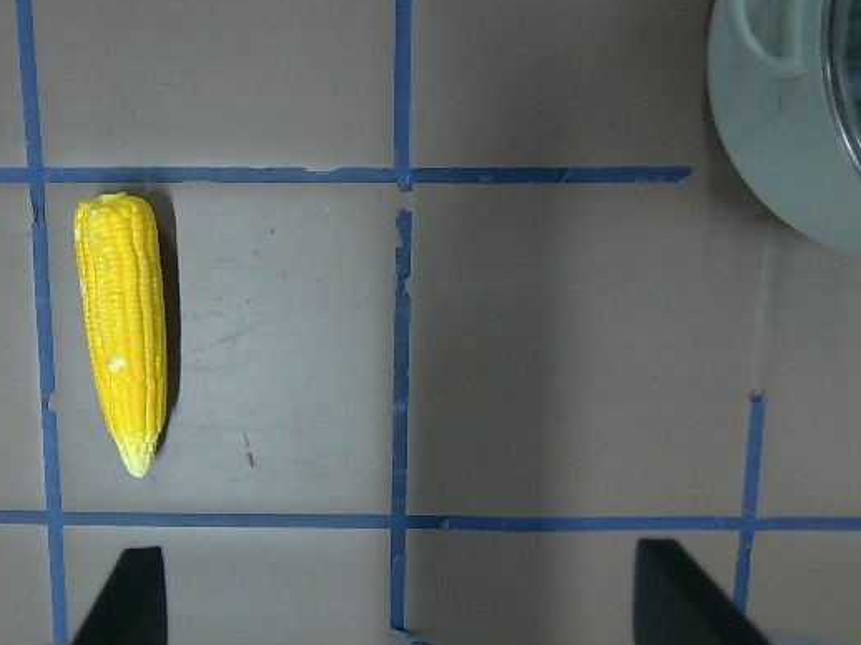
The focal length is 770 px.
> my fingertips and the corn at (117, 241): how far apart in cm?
34.7 centimeters.
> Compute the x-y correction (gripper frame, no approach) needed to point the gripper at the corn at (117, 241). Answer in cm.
14.4 centimeters left; 5.1 centimeters up.
